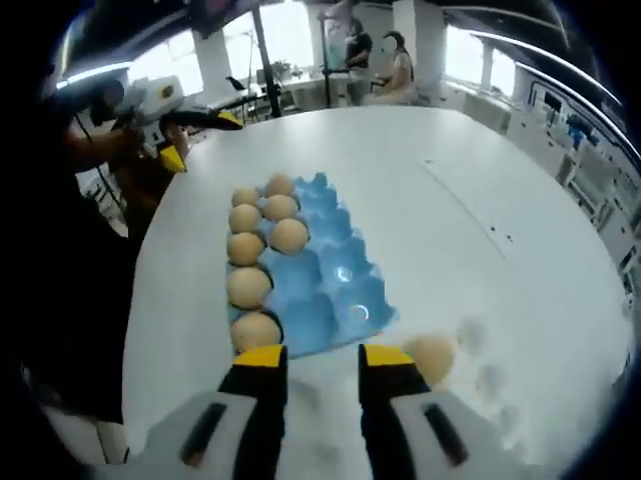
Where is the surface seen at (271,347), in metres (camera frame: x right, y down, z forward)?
(-0.026, 0.053, 0.098)

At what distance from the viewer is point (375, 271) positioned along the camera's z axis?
18.8 cm

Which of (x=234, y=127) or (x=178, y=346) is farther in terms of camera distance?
(x=234, y=127)

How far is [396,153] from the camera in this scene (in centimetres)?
40.0

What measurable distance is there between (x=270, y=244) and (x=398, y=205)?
192 mm

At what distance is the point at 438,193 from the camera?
306 mm

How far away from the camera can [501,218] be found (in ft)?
0.85

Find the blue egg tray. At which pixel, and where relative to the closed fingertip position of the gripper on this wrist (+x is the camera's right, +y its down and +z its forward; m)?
(340, 274), offset (0.005, -0.028, 0.069)

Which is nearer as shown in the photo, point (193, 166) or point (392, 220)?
point (392, 220)

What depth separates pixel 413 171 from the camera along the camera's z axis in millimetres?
352

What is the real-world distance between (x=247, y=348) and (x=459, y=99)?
3.53 m

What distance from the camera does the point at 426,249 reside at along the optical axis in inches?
9.40

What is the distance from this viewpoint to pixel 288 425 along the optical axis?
0.11 metres

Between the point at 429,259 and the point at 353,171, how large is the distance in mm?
213

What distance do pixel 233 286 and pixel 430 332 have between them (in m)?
0.17

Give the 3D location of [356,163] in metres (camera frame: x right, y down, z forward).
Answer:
(0.063, -0.158, 0.379)

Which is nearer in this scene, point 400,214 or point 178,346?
point 178,346

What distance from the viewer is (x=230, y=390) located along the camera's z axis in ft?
0.20

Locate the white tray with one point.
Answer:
(491, 399)
